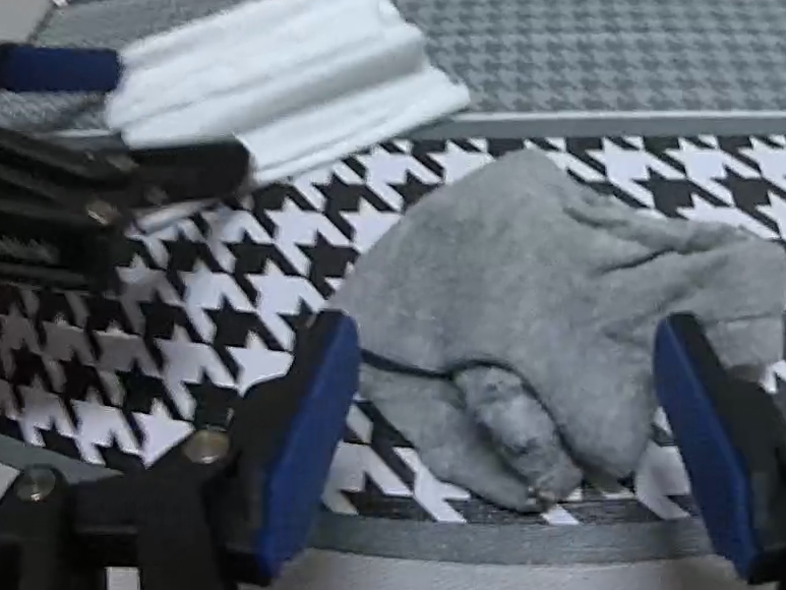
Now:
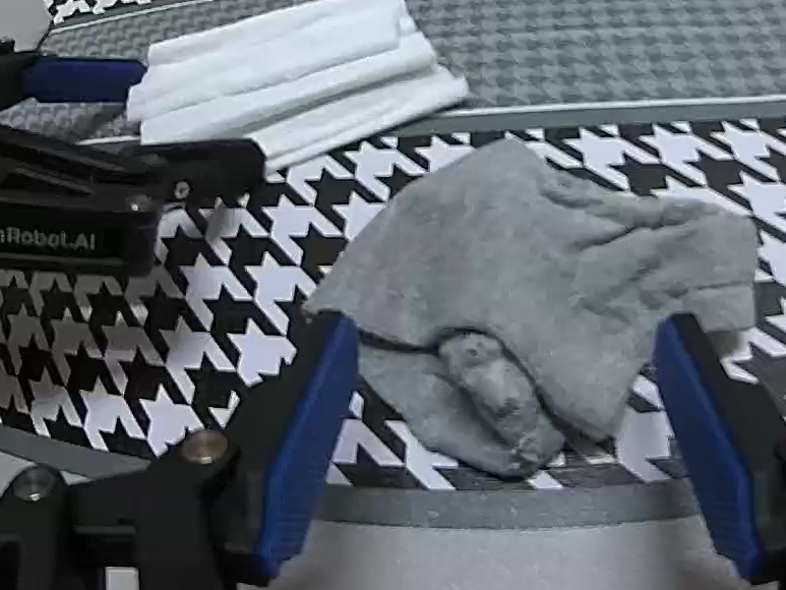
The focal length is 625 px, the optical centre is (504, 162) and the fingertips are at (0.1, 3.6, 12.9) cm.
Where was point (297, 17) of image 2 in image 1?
[276, 13]
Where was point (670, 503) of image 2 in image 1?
[688, 539]
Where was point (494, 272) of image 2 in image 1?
[514, 300]
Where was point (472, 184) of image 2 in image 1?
[491, 200]
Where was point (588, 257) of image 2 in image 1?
[612, 282]
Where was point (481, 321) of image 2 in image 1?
[502, 355]
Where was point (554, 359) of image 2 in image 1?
[576, 395]
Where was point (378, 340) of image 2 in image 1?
[388, 362]
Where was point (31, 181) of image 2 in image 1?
out of view
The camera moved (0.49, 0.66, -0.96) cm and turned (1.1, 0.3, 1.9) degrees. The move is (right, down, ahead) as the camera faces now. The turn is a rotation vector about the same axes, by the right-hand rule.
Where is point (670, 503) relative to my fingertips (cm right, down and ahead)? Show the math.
In image 1: (688, 539)
Lens distortion: too large to triangulate
Depth ≈ 12.1 cm
Right of the camera ≈ 3.7 cm
Down from the camera ≈ 7.6 cm
Offset = (right, down, depth) - fingertips = (3.7, 7.6, 12.1) - (0.1, 3.6, 12.9) = (3.6, 4.0, -0.8) cm
If I closed now, would that point be between the fingertips? no
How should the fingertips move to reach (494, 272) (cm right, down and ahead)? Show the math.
In image 1: (514, 300)
Lens distortion: small
Corrected for the turn = (514, 300) rotated by (-1.1, -0.3, -1.9) degrees = (516, 312)
Parallax in y = 312 - 272 = 40 px
Pixels from centre = 312 - 162 = 150 px
Depth = (focal length × move down - pixels from centre × move ahead) / parallax = (625 × 0.66 - 150 × (-0.96)) / 40 = (412.5 - (-144)) / 40 = 556.5 / 40 = 13.9 cm
Right of the camera = (x - centre x) × depth / focal length = (494 - 504) × 13.9 / 625 = -0.2 cm
Down from the camera = (y - centre y) × depth / focal length = (272 - 162) × 13.9 / 625 = 2.4 cm
Offset = (right, down, depth) - fingertips = (-0.2, 2.4, 13.9) - (0.1, 3.6, 12.9) = (-0.3, -1.2, 1.0) cm
If I closed now, would that point be between the fingertips? maybe
